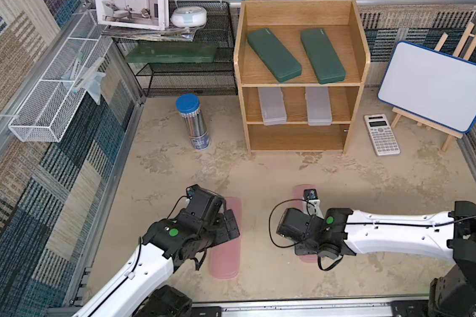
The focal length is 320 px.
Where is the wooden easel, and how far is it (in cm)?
(399, 113), 106.5 cm
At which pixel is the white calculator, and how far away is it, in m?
(382, 136), 1.076 m
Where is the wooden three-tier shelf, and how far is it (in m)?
(305, 63), 0.858 m
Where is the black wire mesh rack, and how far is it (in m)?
(157, 79), 1.208 m
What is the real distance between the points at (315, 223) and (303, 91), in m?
0.443
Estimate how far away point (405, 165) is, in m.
1.030
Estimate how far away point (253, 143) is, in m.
1.057
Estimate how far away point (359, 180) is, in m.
0.998
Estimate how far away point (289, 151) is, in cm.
104.8
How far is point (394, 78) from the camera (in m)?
1.033
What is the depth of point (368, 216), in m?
0.563
